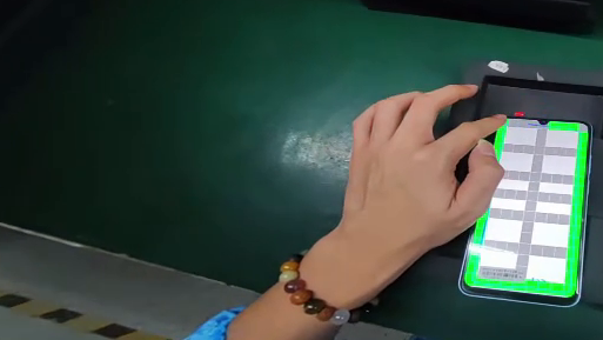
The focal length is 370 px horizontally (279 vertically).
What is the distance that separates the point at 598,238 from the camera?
198 millimetres

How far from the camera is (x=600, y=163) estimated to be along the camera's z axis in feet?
0.698

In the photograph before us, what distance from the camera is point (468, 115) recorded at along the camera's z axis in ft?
0.868

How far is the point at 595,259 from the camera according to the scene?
19.9cm

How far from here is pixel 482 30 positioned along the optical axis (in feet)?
0.942

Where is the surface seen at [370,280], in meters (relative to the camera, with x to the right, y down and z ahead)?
(0.038, 0.090, 0.249)

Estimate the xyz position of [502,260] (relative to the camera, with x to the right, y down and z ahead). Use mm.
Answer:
(116, 83, 225)

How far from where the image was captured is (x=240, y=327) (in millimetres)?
295

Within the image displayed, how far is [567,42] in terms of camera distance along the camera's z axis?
24.6cm

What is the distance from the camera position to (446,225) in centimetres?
21.9

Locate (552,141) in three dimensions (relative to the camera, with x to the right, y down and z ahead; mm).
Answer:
(166, -24, 230)

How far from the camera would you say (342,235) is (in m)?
0.258
